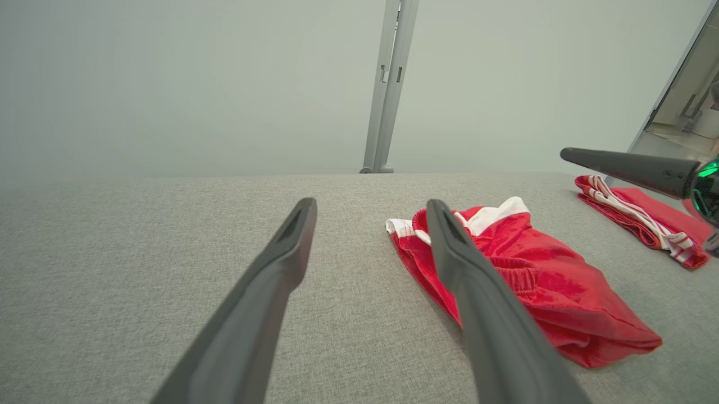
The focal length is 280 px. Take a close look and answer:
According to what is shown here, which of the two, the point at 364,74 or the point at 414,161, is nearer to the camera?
the point at 364,74

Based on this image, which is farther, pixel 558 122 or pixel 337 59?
pixel 558 122

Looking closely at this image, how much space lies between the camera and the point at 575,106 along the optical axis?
84.5 centimetres

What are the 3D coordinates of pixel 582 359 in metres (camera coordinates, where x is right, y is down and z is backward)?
(0.169, 0.128, -0.197)

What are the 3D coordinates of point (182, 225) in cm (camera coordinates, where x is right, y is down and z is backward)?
(-18.2, 3.4, -27.5)

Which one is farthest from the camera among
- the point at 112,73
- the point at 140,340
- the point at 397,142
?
the point at 397,142

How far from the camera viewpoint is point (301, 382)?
0.17 m

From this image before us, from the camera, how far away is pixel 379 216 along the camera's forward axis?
331mm

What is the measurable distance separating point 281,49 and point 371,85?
21.8 centimetres

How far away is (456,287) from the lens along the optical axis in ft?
0.26

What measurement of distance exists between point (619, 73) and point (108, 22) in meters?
1.32

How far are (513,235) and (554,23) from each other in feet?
2.41

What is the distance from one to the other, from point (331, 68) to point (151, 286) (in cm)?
55.1

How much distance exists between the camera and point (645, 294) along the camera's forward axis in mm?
274

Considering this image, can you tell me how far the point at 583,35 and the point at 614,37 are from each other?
0.12m

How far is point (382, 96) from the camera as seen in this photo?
2.243 feet

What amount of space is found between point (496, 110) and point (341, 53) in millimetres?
481

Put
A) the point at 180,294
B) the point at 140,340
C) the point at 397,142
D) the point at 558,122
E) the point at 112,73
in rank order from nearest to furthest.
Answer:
the point at 140,340 < the point at 180,294 < the point at 112,73 < the point at 397,142 < the point at 558,122

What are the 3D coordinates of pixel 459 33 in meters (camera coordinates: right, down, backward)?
(0.241, -0.383, -0.652)

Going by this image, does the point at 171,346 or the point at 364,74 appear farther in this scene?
the point at 364,74

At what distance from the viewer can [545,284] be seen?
0.720ft

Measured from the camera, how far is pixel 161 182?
35.2 centimetres

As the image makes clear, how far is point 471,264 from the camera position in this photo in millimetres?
76
